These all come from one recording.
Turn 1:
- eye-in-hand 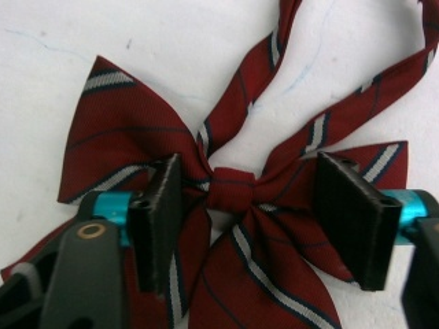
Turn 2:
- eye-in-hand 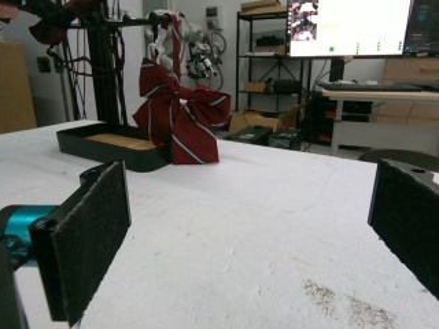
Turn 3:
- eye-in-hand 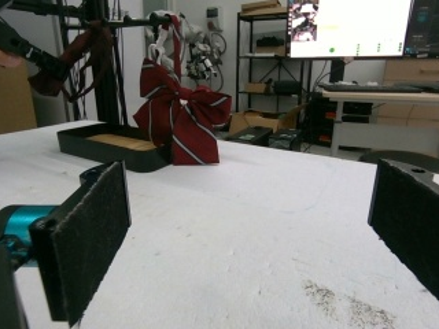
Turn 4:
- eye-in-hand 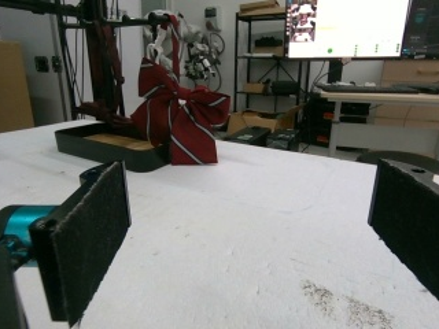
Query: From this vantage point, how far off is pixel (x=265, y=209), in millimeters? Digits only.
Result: 288
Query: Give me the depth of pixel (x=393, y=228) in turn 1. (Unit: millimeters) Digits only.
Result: 66
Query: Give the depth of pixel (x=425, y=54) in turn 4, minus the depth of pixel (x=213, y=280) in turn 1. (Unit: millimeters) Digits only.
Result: 1444
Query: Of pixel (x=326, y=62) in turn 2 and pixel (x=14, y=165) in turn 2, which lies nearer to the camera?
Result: pixel (x=14, y=165) in turn 2
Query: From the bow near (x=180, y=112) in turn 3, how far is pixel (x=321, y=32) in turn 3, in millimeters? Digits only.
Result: 1495
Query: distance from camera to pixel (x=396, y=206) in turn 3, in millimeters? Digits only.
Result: 92
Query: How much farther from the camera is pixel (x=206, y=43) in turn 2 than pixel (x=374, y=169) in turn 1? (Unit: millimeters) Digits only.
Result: 3155
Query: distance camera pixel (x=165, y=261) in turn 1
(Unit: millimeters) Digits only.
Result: 75
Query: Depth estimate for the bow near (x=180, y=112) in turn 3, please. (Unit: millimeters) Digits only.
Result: 394
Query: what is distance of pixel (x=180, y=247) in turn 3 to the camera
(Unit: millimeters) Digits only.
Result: 228
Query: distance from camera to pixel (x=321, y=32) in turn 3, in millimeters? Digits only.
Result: 1600
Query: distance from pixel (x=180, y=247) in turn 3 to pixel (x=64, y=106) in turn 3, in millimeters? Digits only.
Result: 2117
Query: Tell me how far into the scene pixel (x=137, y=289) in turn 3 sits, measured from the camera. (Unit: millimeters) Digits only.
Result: 185
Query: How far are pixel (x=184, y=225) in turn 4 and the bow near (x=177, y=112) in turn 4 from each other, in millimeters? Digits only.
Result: 185
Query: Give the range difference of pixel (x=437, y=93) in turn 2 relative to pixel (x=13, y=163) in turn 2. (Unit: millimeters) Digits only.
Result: 901
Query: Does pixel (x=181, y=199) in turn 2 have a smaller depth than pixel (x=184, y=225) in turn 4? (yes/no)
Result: no
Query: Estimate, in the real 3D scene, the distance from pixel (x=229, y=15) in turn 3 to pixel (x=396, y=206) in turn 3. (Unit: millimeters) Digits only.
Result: 3500
